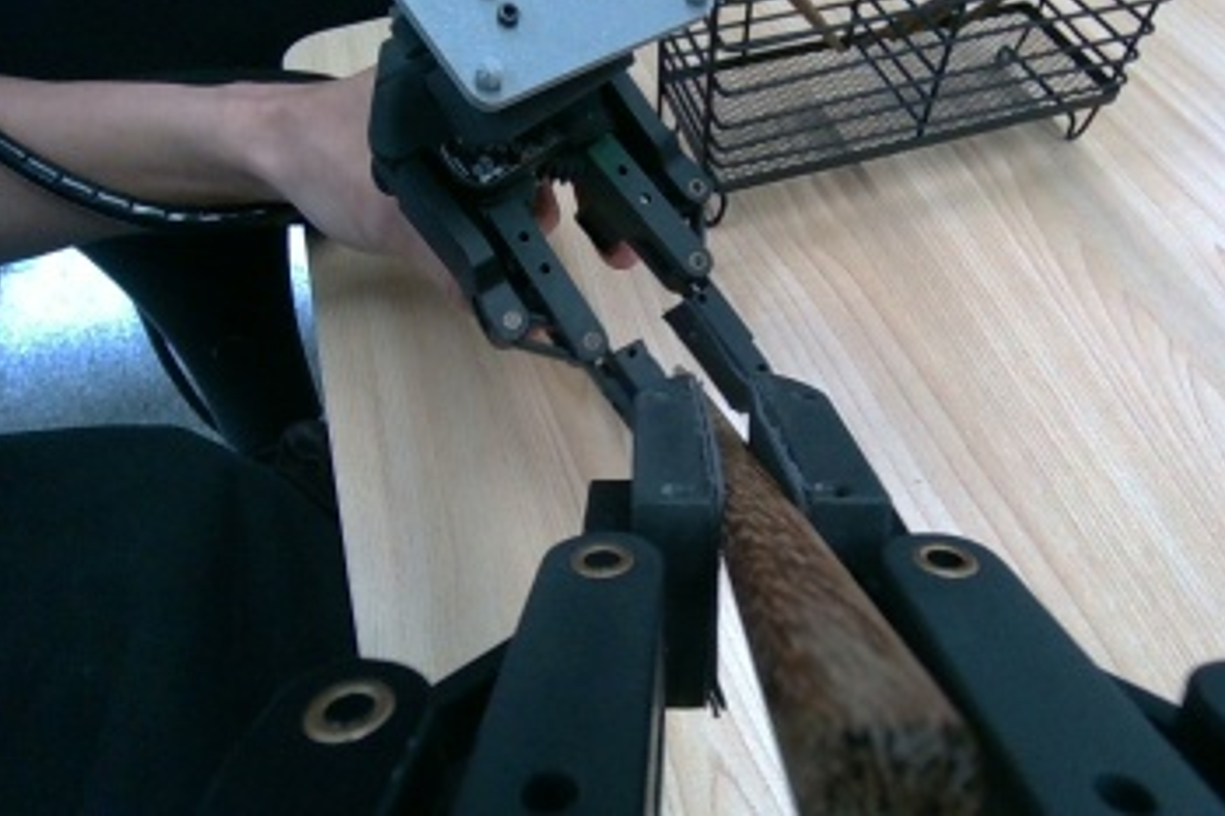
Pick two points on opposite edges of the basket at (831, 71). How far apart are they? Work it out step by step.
Physical size ~ 21.6 cm
Edges: (659, 84), (1125, 84)
Size in pixels = 1125 - 659 = 466 px
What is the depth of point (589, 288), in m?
0.337
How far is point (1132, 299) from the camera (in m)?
0.322
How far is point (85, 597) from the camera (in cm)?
27.8
